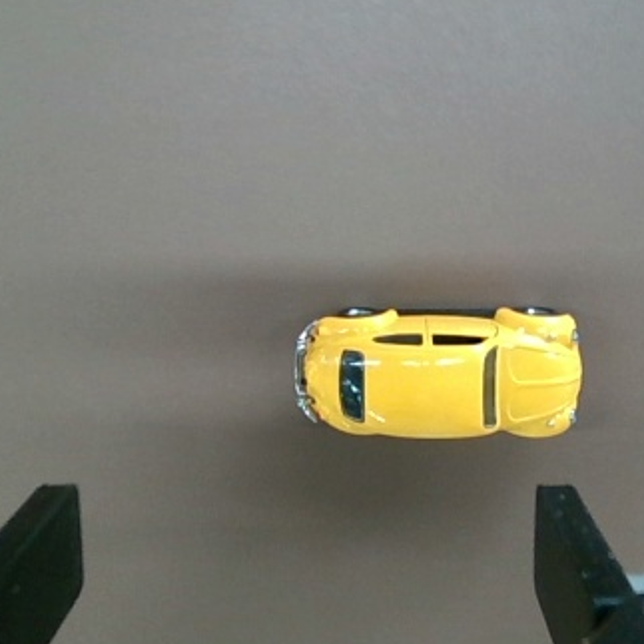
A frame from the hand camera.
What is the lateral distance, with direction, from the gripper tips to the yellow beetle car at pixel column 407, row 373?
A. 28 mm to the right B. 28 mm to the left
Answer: A
